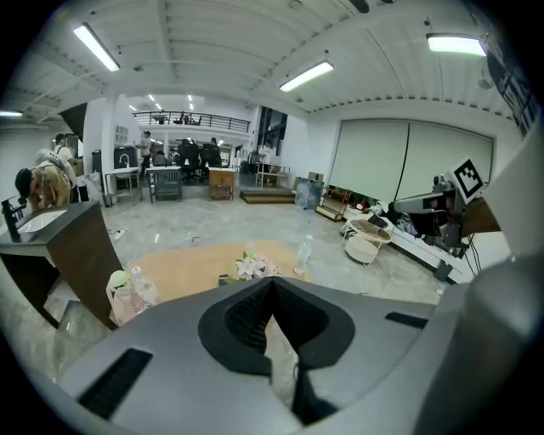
| table position in the image | (184,267) |
| depth to the point at (332,167) | 325 cm |
